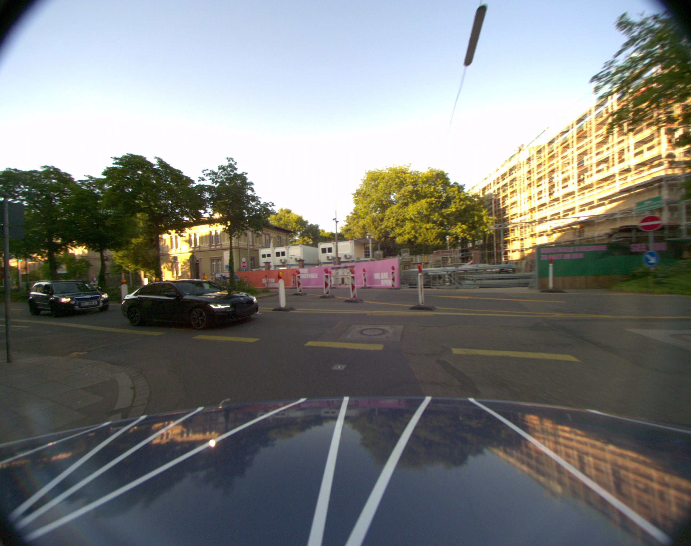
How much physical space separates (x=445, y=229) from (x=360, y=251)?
22585 mm

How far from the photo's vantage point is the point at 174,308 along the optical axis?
7039 mm

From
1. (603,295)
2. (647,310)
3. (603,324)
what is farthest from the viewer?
(603,295)

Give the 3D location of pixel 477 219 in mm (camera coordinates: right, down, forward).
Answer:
(22072, -9482, 41103)

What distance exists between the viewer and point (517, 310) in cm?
773

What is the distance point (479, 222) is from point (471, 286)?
34.0 metres

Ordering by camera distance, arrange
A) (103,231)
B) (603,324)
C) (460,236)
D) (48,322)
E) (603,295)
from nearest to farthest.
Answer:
(603,324), (603,295), (48,322), (103,231), (460,236)

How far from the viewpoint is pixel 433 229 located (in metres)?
41.3

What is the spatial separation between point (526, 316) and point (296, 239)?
64360mm

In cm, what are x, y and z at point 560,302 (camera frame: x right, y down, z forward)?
(742, 95, 843)

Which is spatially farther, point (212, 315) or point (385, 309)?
point (385, 309)

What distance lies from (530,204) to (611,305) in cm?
4121

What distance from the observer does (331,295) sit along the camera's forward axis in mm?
14142

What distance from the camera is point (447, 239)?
112 feet

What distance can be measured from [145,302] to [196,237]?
3652 centimetres

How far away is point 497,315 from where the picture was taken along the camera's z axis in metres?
7.19

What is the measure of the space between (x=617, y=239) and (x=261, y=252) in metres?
36.0

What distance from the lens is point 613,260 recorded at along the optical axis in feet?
35.9

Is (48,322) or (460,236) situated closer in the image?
(48,322)

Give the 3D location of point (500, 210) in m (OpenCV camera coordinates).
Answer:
(30.01, -12.65, 47.40)

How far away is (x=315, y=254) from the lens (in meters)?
38.1

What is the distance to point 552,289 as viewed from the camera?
10.3 m

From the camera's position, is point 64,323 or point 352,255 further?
point 352,255
